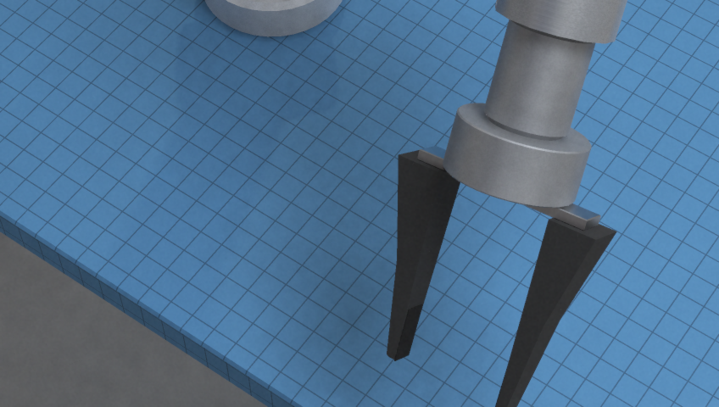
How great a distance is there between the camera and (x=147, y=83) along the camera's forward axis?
108.5 centimetres

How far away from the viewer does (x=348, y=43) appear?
110.3 cm

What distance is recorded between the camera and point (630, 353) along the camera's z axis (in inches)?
38.13

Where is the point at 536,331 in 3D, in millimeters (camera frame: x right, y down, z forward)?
(88, 64, 797)

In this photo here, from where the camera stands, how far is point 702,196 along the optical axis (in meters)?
1.03

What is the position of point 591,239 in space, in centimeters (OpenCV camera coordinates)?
(11.2, 1.7, 77.0)

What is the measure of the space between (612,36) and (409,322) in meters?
0.19

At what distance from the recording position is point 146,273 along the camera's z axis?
1.00 meters

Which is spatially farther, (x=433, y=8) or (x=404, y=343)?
(x=433, y=8)

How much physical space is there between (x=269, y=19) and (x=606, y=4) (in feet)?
1.25

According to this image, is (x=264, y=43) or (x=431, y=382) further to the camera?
(x=264, y=43)

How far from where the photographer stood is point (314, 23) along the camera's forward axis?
1.10 m

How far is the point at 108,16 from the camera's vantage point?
3.667 feet

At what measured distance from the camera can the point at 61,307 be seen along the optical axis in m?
2.06

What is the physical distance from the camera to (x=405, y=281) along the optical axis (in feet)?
2.74

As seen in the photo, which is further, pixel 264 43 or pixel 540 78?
pixel 264 43

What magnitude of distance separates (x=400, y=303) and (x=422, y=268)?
0.02 meters

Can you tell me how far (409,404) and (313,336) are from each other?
75mm

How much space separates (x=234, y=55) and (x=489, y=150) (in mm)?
369

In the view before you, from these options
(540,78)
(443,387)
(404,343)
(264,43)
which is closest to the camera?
(540,78)

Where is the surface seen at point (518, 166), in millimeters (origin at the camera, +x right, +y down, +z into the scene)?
(76, -18, 766)

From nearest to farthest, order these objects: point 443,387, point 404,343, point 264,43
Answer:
point 404,343 → point 443,387 → point 264,43

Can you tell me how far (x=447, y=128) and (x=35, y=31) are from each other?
0.973 ft
